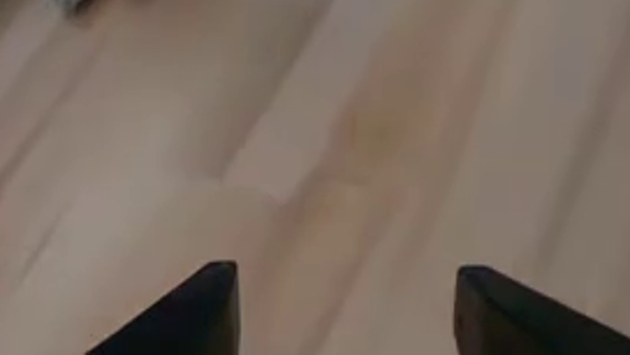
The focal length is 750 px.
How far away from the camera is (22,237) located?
0.215 m

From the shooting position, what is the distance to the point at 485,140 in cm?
21.0

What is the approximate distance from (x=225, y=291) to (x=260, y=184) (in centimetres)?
11.9

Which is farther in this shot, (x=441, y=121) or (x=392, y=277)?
(x=441, y=121)

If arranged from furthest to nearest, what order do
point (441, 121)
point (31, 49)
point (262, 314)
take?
point (31, 49) > point (441, 121) > point (262, 314)

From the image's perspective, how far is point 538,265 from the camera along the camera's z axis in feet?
0.615

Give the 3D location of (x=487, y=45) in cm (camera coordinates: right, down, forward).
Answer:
(5.2, -4.0, 22.9)

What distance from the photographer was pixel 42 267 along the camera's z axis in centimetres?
20.8

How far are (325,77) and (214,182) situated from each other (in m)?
0.048

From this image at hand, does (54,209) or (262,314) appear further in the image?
(54,209)

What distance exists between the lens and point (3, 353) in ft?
0.641

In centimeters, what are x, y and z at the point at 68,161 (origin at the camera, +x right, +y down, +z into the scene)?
(-7.7, -0.5, 22.8)

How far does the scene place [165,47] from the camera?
24.9 centimetres

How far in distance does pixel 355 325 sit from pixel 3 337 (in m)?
0.095

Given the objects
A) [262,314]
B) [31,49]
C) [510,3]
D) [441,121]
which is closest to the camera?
[262,314]

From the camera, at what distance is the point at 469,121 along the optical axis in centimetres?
21.5

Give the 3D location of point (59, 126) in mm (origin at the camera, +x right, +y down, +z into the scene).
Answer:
(-83, -16, 237)

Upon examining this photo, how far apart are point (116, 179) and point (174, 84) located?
0.126 feet

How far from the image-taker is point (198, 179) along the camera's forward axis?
21.7 centimetres

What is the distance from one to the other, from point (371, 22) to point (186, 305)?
0.169 m

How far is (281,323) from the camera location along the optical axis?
0.189m

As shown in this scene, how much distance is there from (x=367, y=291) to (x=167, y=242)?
57 millimetres

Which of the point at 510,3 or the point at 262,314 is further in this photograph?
the point at 510,3
